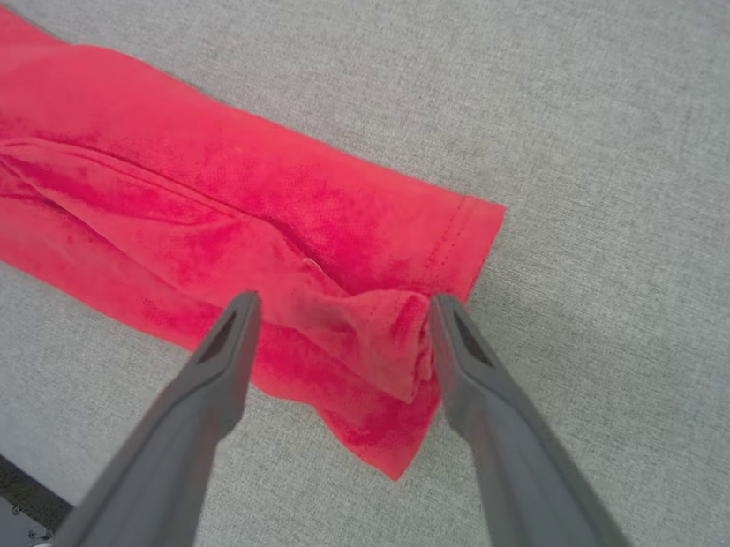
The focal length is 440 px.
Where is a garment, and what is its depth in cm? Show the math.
Position in the image: (19, 142)
Edge pixels: (86, 302), (186, 84)
Size in pixels = √((186 - 86)² + (302 - 84)²) = 240 px
Physical size ≈ 11.6 cm
Depth = focal length · physical size / size in pixels = 440 · 11.6 / 240 = 21.3 cm
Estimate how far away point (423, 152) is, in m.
0.20
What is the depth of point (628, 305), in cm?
17.7
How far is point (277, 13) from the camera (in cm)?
23.3
